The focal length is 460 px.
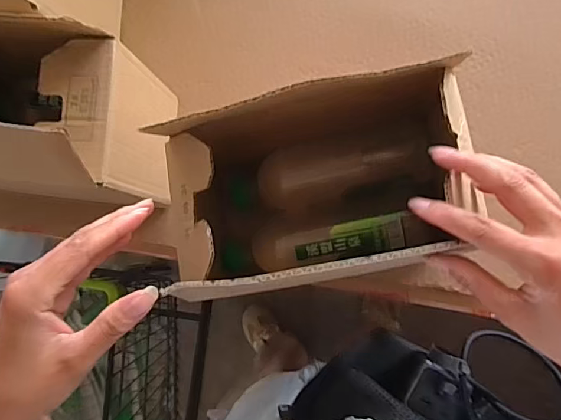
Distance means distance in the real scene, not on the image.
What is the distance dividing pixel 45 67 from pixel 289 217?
26.3 cm

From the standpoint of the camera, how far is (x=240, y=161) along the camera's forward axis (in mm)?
479

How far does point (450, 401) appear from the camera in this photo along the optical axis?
40.6cm

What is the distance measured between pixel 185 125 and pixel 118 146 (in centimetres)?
12.5

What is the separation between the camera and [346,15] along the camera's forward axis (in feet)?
1.734

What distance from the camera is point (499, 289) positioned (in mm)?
274

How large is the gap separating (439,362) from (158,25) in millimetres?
479

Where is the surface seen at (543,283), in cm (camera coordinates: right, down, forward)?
(13.6, 3.8, 24.5)

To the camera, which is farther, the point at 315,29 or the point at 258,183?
the point at 315,29

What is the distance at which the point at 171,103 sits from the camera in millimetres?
520

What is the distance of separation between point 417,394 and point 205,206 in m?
0.268

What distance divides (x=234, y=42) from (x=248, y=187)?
0.190 metres

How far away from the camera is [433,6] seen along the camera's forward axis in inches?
20.24

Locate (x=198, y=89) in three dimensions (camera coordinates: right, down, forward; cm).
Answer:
(-9.7, -14.3, 54.5)

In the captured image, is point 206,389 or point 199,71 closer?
point 199,71

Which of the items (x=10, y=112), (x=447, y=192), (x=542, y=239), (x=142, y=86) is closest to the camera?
(x=542, y=239)

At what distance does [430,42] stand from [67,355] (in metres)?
0.463

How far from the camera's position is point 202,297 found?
342 mm

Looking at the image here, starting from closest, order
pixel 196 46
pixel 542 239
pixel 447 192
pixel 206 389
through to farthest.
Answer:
pixel 542 239, pixel 447 192, pixel 196 46, pixel 206 389

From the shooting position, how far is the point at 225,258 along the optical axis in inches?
18.71

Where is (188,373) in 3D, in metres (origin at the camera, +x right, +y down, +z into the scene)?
(-0.202, 0.359, 1.004)

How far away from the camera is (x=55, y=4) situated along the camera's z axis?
430mm

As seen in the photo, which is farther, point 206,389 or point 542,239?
point 206,389
